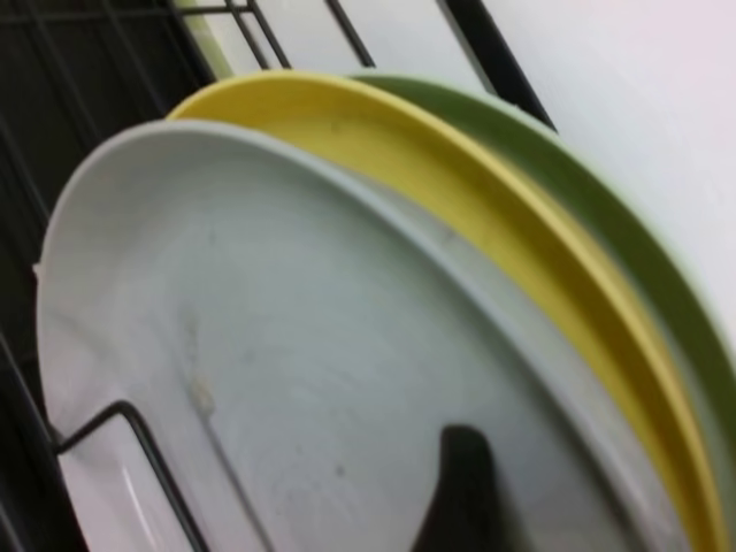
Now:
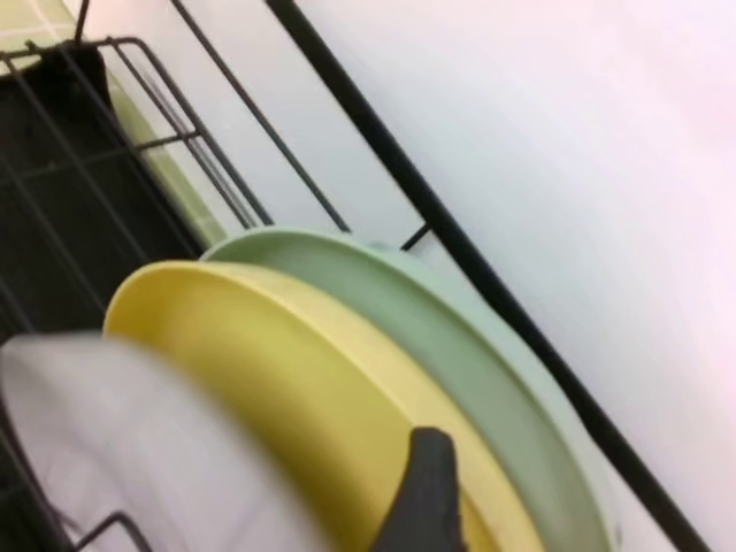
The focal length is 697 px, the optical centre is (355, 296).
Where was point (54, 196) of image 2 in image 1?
[80, 55]
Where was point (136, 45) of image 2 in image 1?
out of view
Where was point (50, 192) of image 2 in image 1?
[75, 50]
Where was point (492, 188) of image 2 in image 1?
[610, 87]
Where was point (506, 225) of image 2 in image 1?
[620, 136]
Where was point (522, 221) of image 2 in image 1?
[643, 131]
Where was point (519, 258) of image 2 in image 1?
[629, 177]
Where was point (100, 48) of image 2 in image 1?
out of view
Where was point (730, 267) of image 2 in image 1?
out of view
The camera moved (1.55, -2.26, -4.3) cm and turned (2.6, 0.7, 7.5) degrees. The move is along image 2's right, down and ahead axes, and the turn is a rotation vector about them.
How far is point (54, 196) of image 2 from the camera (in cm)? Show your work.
Match in image 1: (80, 55)
Lens distortion: small
Corrected for the turn = (80, 55) rotated by (-2.6, -0.7, -7.5) degrees = (47, 127)
Disparity in y = 127 - 196 = -69 px
Pixels from centre = 127 - 296 = -169 px
Depth = (focal length * move down - pixels from centre * move ahead) / disparity = (697 * (-2.26) - (-169) * (-4.3)) / (-69) = (-1575.22 - 726.7) / (-69) = -2301.92 / (-69) = 33.4 cm
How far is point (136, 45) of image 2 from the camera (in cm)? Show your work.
Match in image 1: out of view, so can't triangulate
Depth by eye ~ 39.7 cm
